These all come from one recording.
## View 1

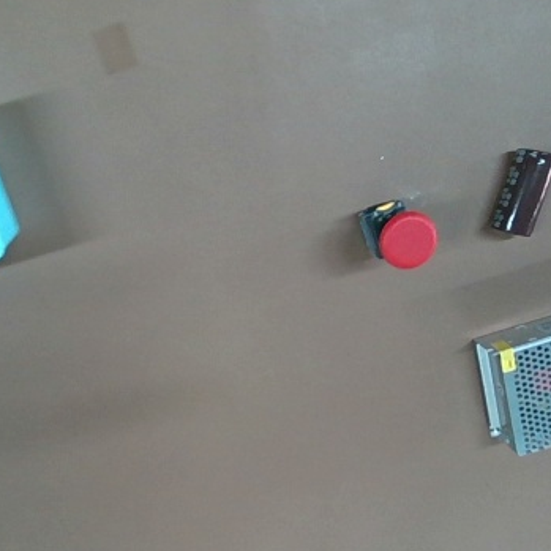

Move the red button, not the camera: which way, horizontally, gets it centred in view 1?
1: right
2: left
2: left

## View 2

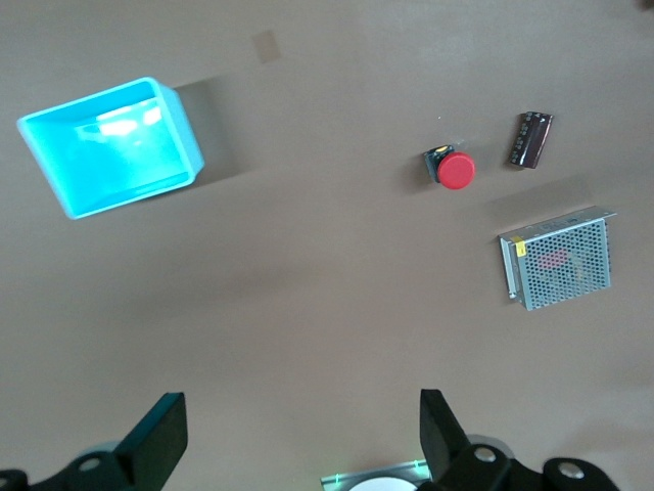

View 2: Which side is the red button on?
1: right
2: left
1: right

